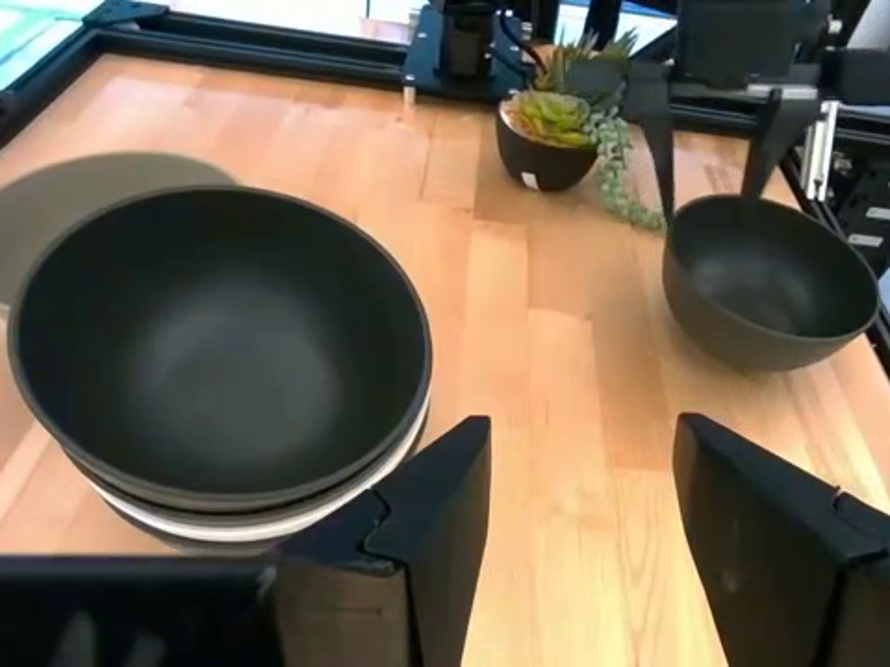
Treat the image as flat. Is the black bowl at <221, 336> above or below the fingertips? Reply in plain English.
In the image, the black bowl at <221, 336> is above the fingertips.
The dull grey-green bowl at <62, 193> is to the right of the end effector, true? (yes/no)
no
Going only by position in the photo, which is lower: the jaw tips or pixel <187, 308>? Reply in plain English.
The jaw tips are lower in the photo.
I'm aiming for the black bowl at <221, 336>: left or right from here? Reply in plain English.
To reach the black bowl at <221, 336>, the hand has to go left.
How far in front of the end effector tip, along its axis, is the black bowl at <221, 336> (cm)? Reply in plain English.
The forward offset of the black bowl at <221, 336> from the gripper's fingertips along the gripper's pointing direction is 17.1 cm.
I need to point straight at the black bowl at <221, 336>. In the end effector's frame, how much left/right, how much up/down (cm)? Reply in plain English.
To line the gripper up with the black bowl at <221, 336> in its own frame, it should move 15.6 cm to the left and 4.1 cm down.
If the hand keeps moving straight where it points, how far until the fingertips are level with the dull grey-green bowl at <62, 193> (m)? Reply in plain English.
The gripper's remaining advance to be level with the dull grey-green bowl at <62, 193> is 0.283 m.
